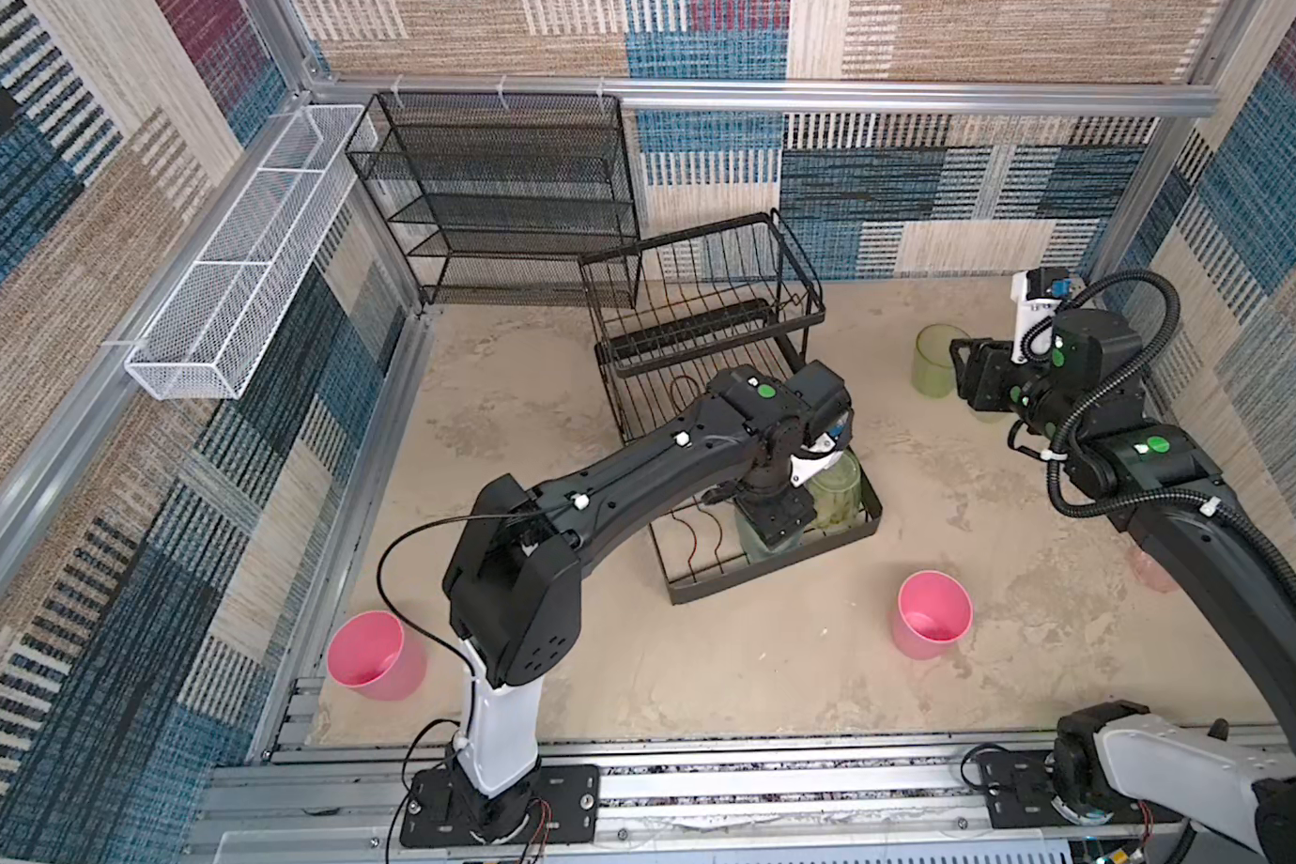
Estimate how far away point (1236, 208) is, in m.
0.930
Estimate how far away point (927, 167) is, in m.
1.110
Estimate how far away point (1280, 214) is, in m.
0.856
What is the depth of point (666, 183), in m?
1.120
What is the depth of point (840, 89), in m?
0.986
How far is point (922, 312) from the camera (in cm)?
120.6
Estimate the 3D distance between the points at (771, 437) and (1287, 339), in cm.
68.7
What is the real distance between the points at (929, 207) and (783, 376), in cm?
37.8
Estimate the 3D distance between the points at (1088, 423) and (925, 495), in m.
0.433
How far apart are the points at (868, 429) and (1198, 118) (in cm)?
63.5
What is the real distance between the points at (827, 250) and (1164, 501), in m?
0.785
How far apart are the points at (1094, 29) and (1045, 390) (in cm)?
57.5
